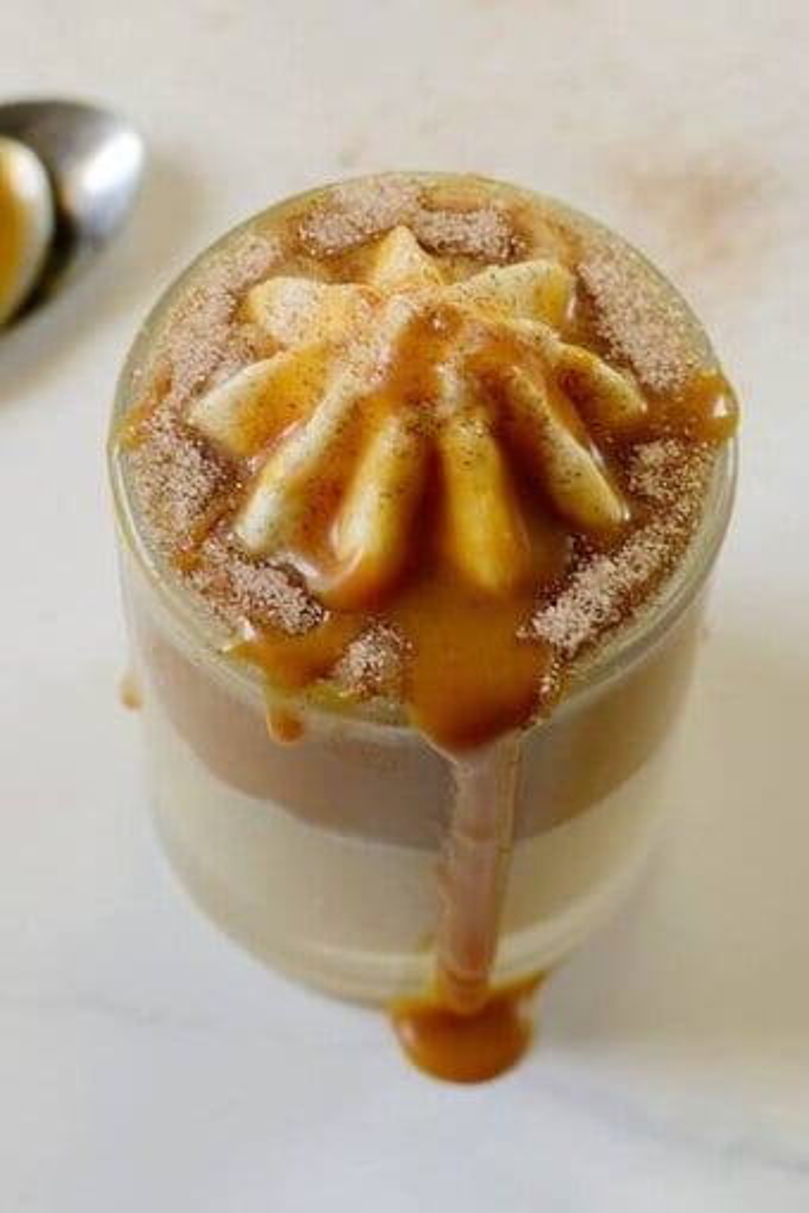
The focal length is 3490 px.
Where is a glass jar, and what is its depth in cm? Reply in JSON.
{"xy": [384, 783], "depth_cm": 45.0}
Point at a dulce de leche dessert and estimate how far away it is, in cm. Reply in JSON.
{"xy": [419, 588], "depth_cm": 44.4}
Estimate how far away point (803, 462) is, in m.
0.552
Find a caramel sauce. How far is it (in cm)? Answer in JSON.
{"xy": [455, 640], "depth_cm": 44.0}
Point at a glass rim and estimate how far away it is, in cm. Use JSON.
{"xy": [374, 714], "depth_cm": 43.8}
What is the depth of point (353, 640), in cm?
44.0
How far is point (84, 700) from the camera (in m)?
0.529
